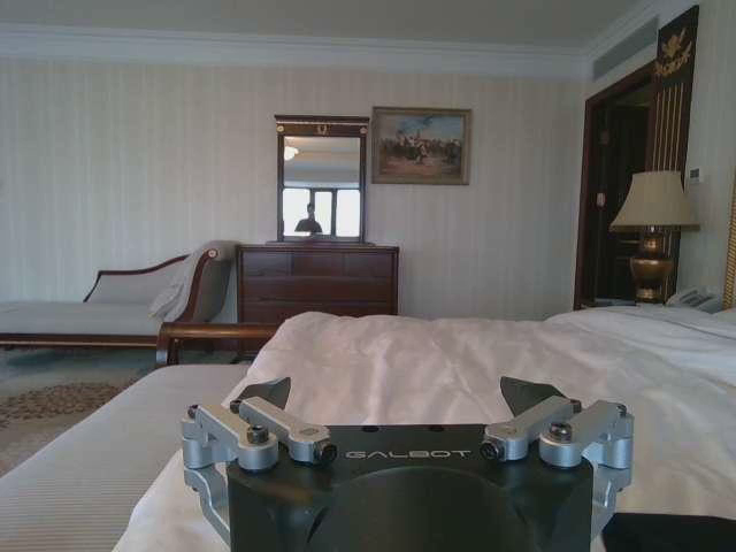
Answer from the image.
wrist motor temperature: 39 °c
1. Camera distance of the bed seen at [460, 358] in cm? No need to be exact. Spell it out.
one hundred sixteen centimetres
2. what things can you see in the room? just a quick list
bed, chaise lounge, dresser, mirror, painting, lamp, phone
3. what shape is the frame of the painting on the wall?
it's a rectangle that's wider than it is tall.
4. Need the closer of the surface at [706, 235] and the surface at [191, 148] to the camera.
the surface at [706, 235]
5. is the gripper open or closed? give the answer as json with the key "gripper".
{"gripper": "open"}
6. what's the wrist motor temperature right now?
39 °c
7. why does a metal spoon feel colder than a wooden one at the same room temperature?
metal conducts heat away from your hand faster than wood does.
